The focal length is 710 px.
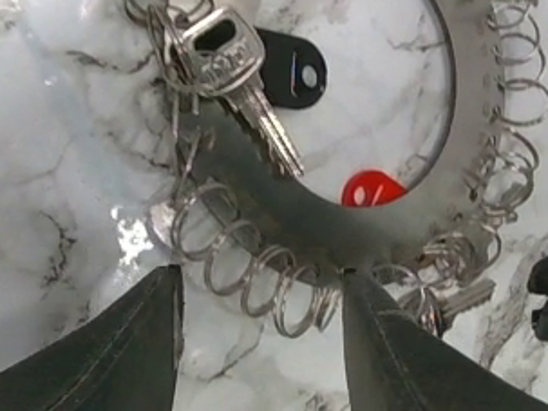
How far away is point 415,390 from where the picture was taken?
0.272 ft

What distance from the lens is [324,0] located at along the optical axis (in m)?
0.224

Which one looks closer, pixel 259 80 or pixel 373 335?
pixel 373 335

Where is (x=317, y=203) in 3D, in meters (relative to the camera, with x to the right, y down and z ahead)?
(0.014, -0.001, 0.223)

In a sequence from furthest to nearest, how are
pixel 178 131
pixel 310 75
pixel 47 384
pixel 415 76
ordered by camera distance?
pixel 415 76
pixel 310 75
pixel 178 131
pixel 47 384

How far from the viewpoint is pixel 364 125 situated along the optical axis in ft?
0.769

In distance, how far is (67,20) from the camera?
179 mm

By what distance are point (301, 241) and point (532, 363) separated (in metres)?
0.133

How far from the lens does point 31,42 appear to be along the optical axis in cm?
17.4

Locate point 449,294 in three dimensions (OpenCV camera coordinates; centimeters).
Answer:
(6.5, 3.3, 26.0)

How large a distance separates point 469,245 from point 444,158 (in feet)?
0.115

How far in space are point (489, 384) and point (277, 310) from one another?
136 mm

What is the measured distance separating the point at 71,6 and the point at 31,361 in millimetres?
112

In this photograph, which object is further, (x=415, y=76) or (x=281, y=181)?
(x=415, y=76)

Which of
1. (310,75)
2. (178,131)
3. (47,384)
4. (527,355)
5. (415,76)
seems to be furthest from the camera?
(527,355)

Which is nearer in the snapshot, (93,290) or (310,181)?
(93,290)

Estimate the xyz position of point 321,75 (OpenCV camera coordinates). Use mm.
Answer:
(15, -40, 218)

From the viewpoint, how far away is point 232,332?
0.210m

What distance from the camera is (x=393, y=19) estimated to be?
240 millimetres

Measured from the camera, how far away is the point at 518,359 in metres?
0.285

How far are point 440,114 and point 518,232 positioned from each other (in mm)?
64

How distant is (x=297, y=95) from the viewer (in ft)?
0.700

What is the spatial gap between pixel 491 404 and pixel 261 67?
145 millimetres
